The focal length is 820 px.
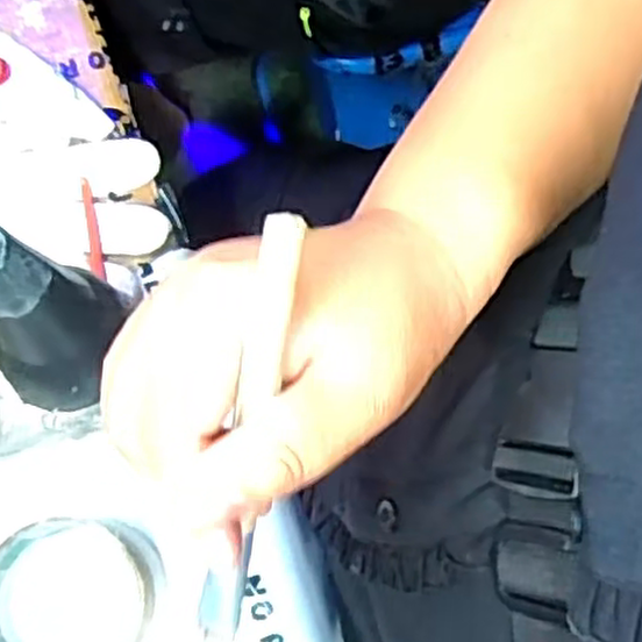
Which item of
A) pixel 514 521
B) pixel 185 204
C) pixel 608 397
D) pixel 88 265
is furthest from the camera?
pixel 185 204

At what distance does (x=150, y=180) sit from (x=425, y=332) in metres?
0.31

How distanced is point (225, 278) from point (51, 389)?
0.702 ft

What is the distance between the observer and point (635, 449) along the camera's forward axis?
0.20m

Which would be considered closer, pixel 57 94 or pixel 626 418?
pixel 626 418

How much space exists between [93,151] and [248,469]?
13.65 inches

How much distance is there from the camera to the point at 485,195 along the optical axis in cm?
26.1

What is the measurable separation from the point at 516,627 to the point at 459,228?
138 mm

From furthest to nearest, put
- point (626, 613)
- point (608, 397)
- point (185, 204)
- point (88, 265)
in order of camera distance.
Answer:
point (185, 204) → point (88, 265) → point (608, 397) → point (626, 613)

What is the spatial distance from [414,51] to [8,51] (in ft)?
1.36

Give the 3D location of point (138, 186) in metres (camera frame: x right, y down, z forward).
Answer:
(-0.110, -0.080, 0.507)

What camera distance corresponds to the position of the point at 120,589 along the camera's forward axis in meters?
0.41

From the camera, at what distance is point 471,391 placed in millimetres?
302

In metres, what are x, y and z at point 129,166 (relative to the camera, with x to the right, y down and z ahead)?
(-0.115, -0.092, 0.507)

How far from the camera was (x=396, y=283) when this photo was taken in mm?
236

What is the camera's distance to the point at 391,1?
66.0cm

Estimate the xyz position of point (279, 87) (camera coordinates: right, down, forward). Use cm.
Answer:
(-6.2, -35.2, 127.6)

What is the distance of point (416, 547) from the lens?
30.4 centimetres

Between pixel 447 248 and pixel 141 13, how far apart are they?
52.4 centimetres

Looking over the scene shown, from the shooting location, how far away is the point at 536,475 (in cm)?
26.5

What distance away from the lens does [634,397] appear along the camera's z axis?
0.21 m

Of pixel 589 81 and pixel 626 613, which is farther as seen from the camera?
pixel 589 81

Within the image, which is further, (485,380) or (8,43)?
(8,43)
